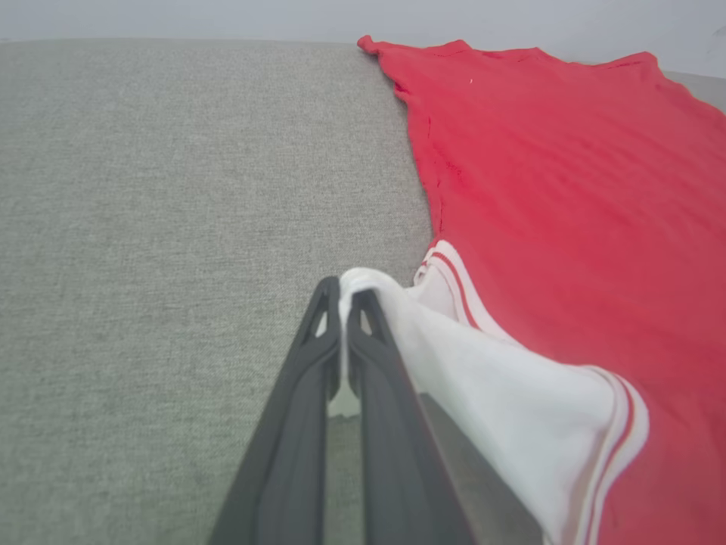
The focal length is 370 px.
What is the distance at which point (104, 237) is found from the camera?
17.7 cm

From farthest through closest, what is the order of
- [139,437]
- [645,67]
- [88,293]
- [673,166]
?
[645,67] > [673,166] > [88,293] > [139,437]

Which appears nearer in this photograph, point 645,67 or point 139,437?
point 139,437

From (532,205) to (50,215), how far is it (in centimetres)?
27.0

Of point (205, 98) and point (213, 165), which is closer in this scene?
point (213, 165)

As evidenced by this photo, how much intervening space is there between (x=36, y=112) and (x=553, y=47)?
669mm

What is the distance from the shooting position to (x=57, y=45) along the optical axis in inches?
11.97

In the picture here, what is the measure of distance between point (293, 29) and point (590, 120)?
1.303ft

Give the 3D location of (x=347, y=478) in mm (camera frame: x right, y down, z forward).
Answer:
(-6, 76, 137)

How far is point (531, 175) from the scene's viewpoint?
9.61 inches

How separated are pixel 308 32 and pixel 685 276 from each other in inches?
20.03

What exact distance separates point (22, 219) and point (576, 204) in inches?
12.43

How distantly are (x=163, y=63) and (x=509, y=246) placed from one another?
0.997 ft

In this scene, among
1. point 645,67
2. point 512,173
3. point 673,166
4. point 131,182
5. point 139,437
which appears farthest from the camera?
point 645,67

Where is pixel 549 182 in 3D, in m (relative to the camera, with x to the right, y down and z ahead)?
(0.124, -0.060, 0.242)

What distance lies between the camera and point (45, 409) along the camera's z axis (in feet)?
0.441

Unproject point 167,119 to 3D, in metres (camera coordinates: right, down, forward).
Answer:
(-0.130, -0.101, 0.236)

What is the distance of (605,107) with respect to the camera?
31.8 centimetres

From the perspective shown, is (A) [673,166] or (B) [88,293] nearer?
(B) [88,293]

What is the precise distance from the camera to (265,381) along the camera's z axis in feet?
0.494

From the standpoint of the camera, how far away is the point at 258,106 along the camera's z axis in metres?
0.257

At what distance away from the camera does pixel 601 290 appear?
7.67 inches

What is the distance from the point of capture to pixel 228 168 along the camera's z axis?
0.215m
